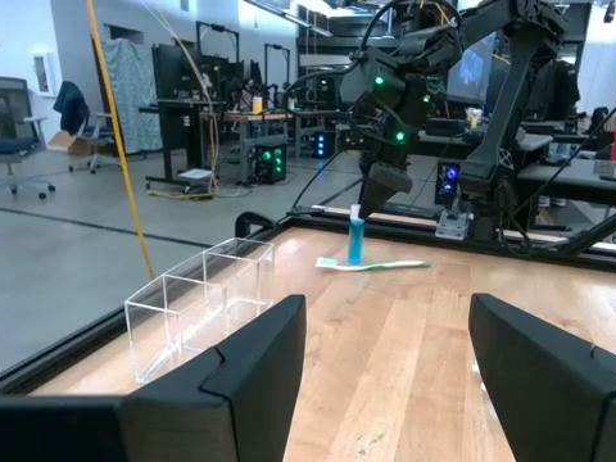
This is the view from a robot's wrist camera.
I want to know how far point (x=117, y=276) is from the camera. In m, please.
About 2.582 meters.
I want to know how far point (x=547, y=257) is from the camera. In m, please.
About 0.658 meters.
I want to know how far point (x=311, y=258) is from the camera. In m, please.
About 0.663 meters.
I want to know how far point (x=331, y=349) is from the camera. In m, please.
About 0.424 meters.
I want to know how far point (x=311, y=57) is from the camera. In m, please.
About 5.390 meters.
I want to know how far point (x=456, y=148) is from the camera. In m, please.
About 1.249 meters.
